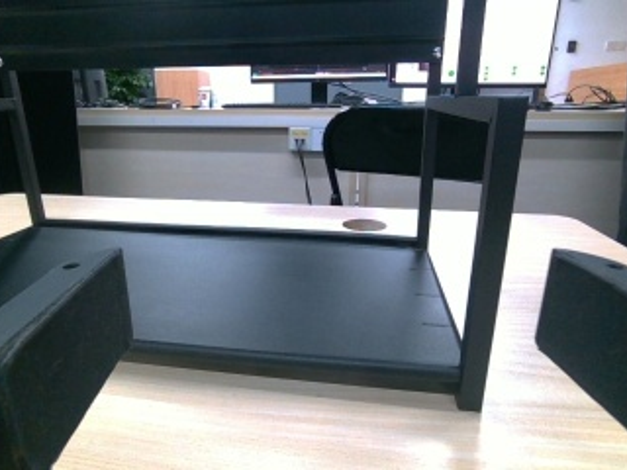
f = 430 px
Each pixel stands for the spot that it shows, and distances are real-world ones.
measured distance pixel (533, 210) to pixel (287, 185): 2.9 ft.
farther from viewpoint pixel (533, 210) vs pixel (30, 224): Pixel (533, 210).
deeper object, pixel (189, 120) vs pixel (330, 226): Pixel (189, 120).
